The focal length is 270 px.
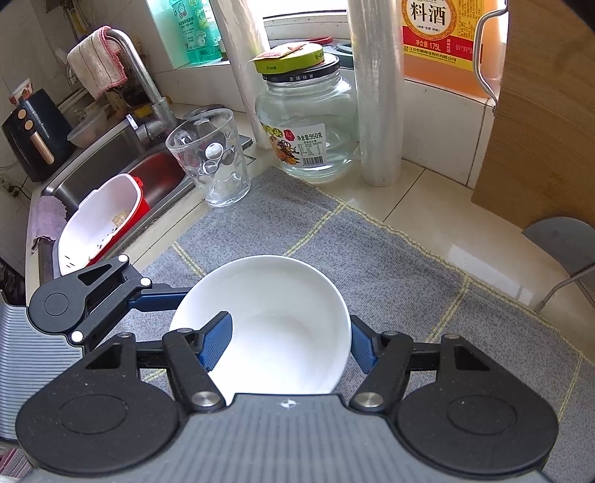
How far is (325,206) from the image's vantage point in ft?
0.935

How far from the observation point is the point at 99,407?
0.044 m

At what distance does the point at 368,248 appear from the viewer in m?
0.244

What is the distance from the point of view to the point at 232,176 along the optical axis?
296 mm

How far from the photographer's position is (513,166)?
5.77 inches

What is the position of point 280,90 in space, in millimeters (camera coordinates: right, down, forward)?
(-7, -164, 241)

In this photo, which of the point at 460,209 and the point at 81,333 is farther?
the point at 460,209

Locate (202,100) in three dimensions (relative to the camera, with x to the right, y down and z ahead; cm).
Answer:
(-19.8, -36.1, 55.3)

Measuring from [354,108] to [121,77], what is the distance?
0.439 metres

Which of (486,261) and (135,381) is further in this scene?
(486,261)

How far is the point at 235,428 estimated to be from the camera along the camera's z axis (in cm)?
4.7

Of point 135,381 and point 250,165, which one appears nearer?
point 135,381

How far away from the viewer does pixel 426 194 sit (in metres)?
0.273

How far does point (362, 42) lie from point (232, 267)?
8.29 inches

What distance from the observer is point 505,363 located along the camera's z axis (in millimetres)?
155

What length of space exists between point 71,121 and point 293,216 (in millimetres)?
1063

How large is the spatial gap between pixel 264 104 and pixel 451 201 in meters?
0.226

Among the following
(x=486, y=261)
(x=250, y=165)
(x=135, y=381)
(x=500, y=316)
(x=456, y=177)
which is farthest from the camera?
(x=250, y=165)

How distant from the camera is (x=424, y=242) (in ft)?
0.784

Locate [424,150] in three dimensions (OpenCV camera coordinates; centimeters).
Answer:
(16.1, -12.2, 28.1)

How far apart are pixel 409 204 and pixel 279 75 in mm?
187

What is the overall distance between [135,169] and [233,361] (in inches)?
19.08

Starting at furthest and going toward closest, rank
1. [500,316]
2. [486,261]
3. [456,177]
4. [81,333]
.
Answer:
1. [456,177]
2. [486,261]
3. [500,316]
4. [81,333]
